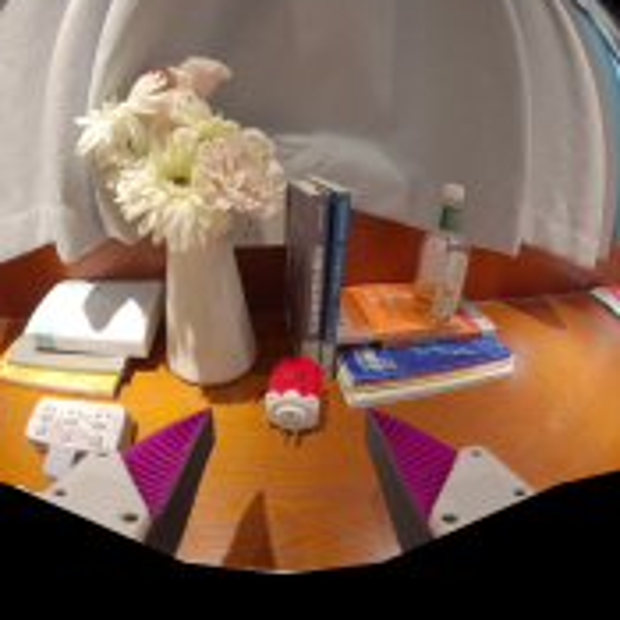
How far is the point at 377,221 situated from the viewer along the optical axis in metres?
0.505

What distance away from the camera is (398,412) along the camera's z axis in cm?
36.0

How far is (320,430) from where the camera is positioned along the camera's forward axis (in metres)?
0.336

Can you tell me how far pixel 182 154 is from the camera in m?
0.230

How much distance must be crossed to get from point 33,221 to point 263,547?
21.86 inches

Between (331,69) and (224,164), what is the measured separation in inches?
11.59

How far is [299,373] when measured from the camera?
0.330 meters

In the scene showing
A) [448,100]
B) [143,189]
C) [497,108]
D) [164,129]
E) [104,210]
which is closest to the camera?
[143,189]

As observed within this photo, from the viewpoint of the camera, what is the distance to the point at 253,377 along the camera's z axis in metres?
0.407

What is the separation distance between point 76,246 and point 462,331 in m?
0.561

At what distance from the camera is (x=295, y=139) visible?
415 millimetres

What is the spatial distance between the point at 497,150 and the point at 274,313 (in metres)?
0.465

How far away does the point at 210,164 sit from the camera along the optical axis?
0.740 feet

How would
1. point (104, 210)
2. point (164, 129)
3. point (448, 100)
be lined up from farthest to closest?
point (448, 100)
point (104, 210)
point (164, 129)

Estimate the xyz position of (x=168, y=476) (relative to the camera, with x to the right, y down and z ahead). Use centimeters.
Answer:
(-4.9, 6.1, 9.1)

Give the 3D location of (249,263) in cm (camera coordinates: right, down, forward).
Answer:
(-9.7, -7.5, 49.3)

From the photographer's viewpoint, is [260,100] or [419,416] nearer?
[419,416]

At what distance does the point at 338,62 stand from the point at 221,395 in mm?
507

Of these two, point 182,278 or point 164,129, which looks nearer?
point 164,129

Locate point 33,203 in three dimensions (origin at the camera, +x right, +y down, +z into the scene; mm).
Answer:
(-444, -167, 323)

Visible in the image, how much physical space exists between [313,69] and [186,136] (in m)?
0.269

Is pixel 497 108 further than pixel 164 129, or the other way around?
pixel 497 108

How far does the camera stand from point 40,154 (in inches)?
11.74
